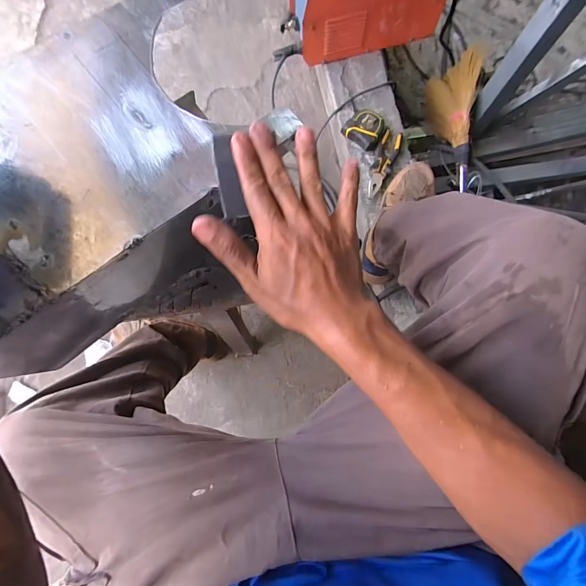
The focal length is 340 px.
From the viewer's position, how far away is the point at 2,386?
0.874m

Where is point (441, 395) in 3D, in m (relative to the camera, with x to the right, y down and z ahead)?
(0.108, 0.074, 0.249)

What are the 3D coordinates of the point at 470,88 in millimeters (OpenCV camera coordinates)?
(438, -507, 850)

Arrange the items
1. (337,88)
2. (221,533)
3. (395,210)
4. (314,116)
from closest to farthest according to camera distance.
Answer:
(221,533), (395,210), (337,88), (314,116)

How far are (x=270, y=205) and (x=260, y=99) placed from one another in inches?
32.71

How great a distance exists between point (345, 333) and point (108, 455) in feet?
0.985

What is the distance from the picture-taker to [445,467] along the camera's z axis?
10.00 inches

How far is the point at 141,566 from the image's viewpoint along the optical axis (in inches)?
13.97

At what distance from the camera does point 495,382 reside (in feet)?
0.997

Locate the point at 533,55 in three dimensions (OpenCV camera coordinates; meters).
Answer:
(0.483, -0.478, 0.691)

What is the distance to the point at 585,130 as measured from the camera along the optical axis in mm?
951

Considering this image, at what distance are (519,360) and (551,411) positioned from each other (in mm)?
54

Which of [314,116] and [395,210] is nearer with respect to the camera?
[395,210]

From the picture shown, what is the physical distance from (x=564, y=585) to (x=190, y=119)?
41.2cm

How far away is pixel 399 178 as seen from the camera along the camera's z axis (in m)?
0.752

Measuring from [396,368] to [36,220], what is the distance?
292 mm

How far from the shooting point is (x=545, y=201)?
1135 mm

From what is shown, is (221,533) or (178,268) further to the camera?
(178,268)

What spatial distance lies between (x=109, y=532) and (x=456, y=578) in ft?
1.095

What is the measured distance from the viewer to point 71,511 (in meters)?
0.363

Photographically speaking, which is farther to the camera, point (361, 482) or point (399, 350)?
point (361, 482)

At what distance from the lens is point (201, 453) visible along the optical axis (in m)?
0.372

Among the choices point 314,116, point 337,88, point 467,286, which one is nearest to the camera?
point 467,286
